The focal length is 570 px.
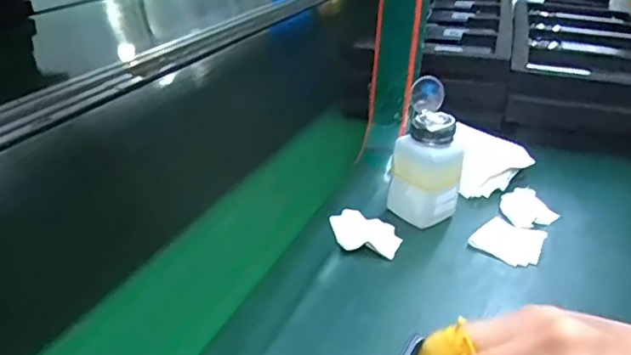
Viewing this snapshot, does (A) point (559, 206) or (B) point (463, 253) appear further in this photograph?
(A) point (559, 206)

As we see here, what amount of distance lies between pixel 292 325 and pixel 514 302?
0.599ft

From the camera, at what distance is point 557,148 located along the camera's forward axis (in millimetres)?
691

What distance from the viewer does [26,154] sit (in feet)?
2.527

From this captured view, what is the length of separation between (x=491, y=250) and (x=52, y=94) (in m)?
0.648

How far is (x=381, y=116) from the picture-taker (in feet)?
2.107

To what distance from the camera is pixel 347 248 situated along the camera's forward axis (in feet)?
1.632

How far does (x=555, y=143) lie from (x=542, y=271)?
264 millimetres

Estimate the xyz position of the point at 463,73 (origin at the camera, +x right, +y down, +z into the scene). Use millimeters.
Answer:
(188, -133, 721)

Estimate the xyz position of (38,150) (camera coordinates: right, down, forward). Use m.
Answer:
(-0.382, -0.037, 0.782)

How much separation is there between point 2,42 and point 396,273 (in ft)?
3.263

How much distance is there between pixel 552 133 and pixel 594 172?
8.7cm

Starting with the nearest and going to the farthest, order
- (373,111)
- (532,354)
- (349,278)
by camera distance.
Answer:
(532,354) < (349,278) < (373,111)

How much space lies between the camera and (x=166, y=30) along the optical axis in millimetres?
2579

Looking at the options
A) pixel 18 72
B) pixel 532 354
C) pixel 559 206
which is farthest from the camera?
pixel 18 72

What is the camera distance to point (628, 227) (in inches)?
21.95

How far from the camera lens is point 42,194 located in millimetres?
778

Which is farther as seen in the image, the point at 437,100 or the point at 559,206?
the point at 559,206

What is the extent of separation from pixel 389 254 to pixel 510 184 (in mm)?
198

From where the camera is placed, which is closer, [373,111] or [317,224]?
[317,224]

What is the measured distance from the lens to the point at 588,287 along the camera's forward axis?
48.9 centimetres

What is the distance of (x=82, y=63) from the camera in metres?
2.268

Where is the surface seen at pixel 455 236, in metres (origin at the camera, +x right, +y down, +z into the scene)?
(0.130, 0.055, 0.528)
